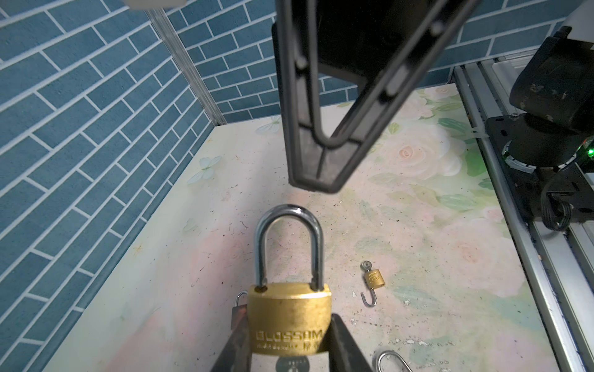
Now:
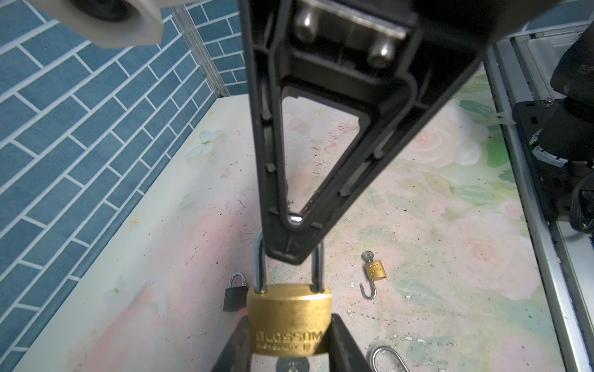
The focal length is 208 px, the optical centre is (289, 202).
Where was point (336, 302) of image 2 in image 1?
[339, 310]
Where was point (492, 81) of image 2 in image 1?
[464, 100]
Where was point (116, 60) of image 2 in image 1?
[122, 99]
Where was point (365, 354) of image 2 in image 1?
[368, 358]
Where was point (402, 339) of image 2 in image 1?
[405, 343]
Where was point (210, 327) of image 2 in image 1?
[218, 347]
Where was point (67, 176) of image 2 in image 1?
[74, 208]
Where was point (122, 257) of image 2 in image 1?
[127, 284]
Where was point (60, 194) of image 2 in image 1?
[68, 225]
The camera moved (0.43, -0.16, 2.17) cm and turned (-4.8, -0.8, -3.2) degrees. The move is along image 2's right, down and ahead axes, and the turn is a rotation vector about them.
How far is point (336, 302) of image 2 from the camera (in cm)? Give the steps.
Match in image 1: (339, 310)
Lens distortion: small, but non-square pixels can throw off triangulation
Estimated depth: about 26.3 cm
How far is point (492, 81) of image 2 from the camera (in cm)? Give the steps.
Match in image 1: (464, 100)
Lens distortion: small, but non-square pixels can throw off triangulation
Estimated depth: about 39.0 cm
